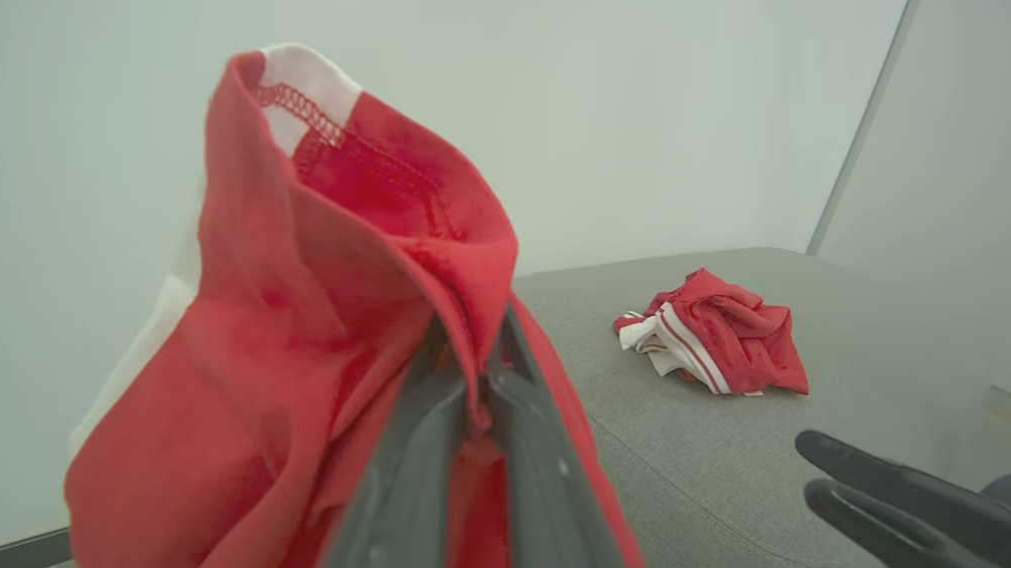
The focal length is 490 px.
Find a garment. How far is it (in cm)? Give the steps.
Position in the image: (715, 335)
Opposite edges: (700, 380), (743, 289)
Span in the image = √((743 - 700)² + (380 - 289)²) = 101 px
True span ≈ 9.9 cm
Depth = focal length × true span / span in the image = 490 × 9.9 / 101 = 48.0 cm
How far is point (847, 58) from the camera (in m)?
1.200
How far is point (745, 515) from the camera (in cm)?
39.6
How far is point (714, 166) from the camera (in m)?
1.058
